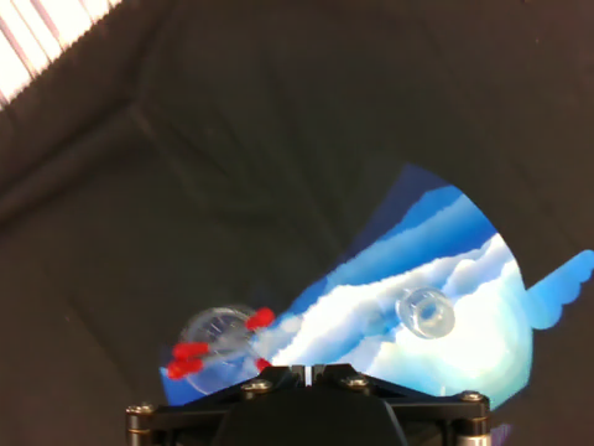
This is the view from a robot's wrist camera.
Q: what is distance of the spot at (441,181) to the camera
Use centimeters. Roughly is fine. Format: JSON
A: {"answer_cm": 55}
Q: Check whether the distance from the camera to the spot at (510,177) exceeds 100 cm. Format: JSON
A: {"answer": false}
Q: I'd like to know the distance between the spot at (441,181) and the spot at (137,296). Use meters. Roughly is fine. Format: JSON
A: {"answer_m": 0.32}
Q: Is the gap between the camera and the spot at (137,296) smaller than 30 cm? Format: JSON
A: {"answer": false}
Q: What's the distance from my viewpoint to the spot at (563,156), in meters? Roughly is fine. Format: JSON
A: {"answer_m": 0.55}
